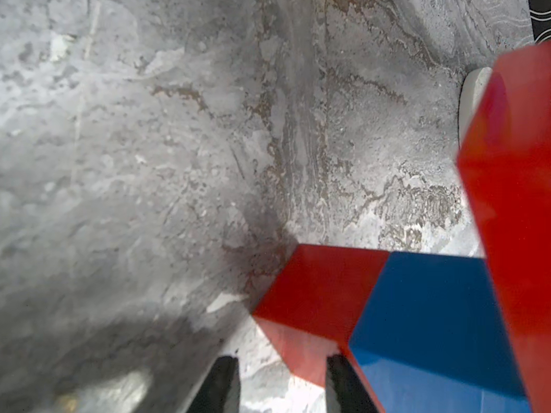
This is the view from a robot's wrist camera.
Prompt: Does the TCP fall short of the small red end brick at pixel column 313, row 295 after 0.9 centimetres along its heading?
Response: Yep

